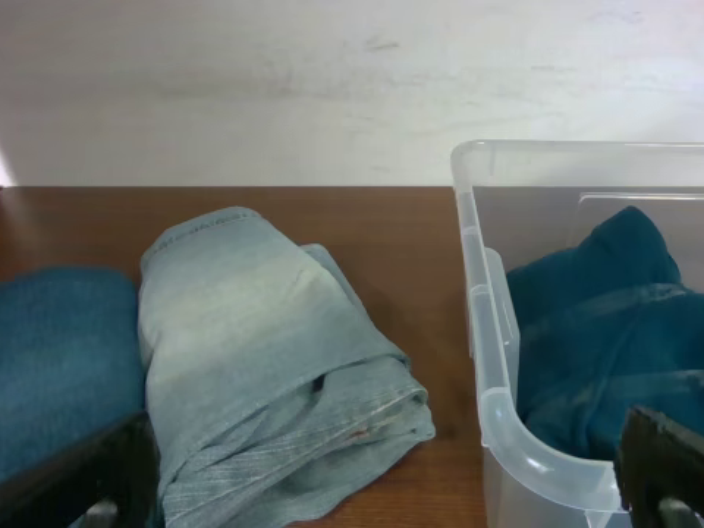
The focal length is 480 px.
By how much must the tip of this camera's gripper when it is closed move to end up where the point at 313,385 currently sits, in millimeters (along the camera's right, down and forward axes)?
(-29, 35, 179)

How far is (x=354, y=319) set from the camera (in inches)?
12.12

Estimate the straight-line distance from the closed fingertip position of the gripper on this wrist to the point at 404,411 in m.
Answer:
0.182

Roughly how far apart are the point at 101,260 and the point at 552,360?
0.439m

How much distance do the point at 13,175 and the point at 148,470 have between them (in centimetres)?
73.2

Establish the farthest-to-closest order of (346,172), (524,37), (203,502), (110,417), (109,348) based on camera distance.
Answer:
(346,172)
(524,37)
(109,348)
(110,417)
(203,502)

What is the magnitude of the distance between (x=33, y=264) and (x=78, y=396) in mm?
303

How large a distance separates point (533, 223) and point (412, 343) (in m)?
0.132

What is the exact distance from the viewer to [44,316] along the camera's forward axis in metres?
0.319

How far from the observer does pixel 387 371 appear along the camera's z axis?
0.891 ft

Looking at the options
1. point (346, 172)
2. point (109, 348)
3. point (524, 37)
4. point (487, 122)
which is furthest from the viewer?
point (346, 172)

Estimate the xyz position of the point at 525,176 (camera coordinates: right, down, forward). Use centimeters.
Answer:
(12.9, -6.4, 34.2)

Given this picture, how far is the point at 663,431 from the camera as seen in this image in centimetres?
7.6

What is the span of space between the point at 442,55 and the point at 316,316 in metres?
0.370

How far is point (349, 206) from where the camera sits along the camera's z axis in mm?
579

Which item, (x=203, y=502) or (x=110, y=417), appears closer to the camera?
(x=203, y=502)

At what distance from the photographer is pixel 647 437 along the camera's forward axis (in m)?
0.081

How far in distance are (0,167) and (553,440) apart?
75.4 centimetres

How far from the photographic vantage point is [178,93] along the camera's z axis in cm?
59.3

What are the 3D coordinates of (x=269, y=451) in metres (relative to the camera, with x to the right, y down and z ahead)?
(-0.042, 0.096, 0.248)

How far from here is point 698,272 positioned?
1.186 feet

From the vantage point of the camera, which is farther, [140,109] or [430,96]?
[140,109]

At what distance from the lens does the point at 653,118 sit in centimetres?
53.9

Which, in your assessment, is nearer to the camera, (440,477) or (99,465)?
(99,465)

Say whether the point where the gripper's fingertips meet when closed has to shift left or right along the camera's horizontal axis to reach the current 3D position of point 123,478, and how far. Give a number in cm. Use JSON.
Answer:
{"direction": "left", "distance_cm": 4.7}

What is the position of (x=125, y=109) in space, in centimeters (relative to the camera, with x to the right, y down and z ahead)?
(-27.8, -19.1, 61.1)

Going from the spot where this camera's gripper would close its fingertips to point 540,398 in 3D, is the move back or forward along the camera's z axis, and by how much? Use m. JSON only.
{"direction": "forward", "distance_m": 0.149}
